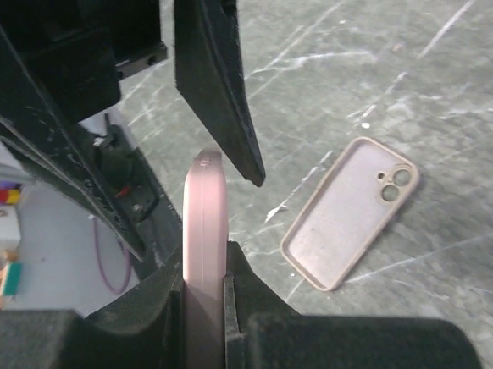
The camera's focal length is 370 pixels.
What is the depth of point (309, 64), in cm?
42.6
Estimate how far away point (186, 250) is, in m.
0.101
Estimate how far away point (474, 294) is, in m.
0.296
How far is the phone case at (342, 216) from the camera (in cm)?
37.2
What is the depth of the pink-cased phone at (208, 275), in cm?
9.9
